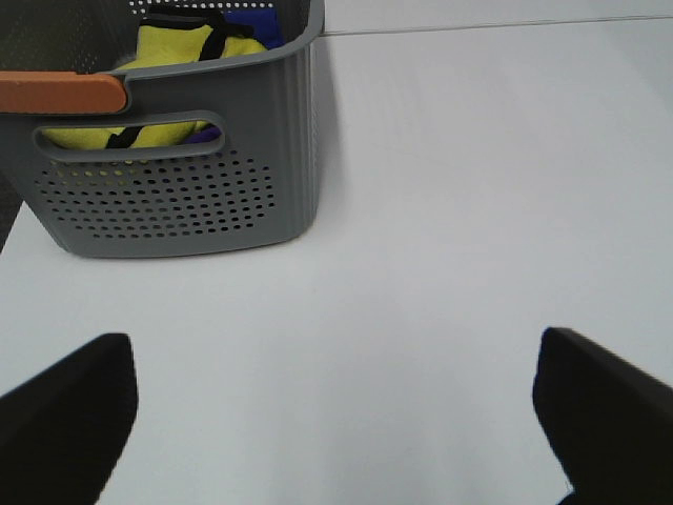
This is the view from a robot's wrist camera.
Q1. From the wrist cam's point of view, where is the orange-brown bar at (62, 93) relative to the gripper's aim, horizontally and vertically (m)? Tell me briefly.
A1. Jog 0.147 m left and 0.040 m up.

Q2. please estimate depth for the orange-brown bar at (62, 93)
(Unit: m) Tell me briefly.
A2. Its depth is about 0.288 m.

